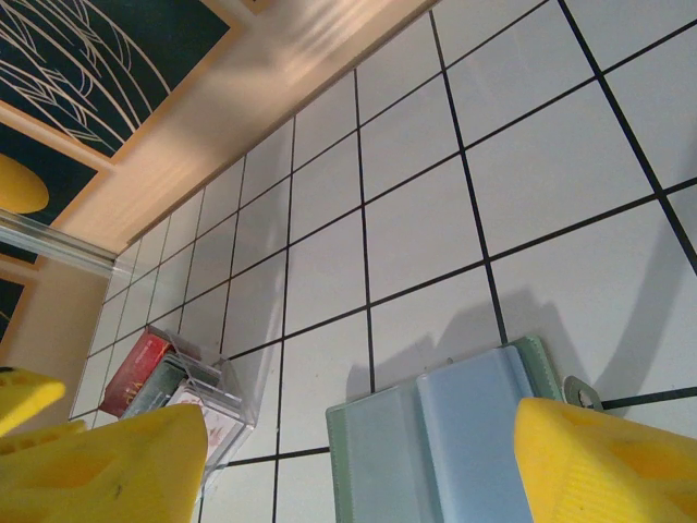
Question: The point at (x=475, y=305) vs the point at (x=22, y=75): is the first one nearer the camera? Return a boolean.
Answer: True

Question: If I'm looking through this camera, how far away is the point at (x=198, y=175) in metres? Digits only.
Answer: 0.686

Question: the depth at the point at (x=53, y=177) in metres? Digits only.
Answer: 0.689

Question: what is distance between the point at (x=475, y=305) and the point at (x=368, y=283)
(in metres) Digits only.
Answer: 0.097

Question: please estimate depth for the point at (x=368, y=283)
(in metres) Digits only.
Answer: 0.347

Question: Give me the range from the camera to the point at (x=653, y=282). (in metres) Digits only.
Answer: 0.214

Question: Estimate the distance from the camera to the point at (x=540, y=339). (in metres) Digits only.
Answer: 0.241

